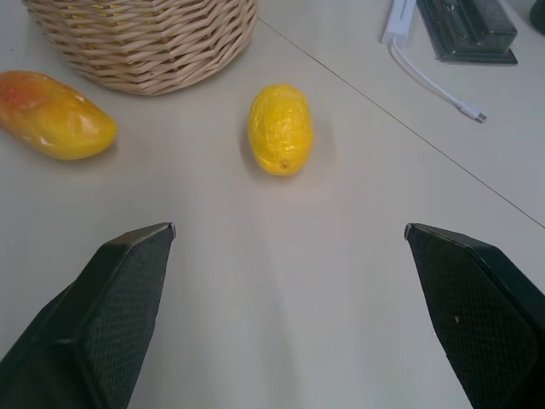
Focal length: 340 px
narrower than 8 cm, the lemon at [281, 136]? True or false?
true
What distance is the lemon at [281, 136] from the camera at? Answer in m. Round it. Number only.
0.24
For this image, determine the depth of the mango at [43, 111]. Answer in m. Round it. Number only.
0.23
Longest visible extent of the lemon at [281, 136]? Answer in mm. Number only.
70
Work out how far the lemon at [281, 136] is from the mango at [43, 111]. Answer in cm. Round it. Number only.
16
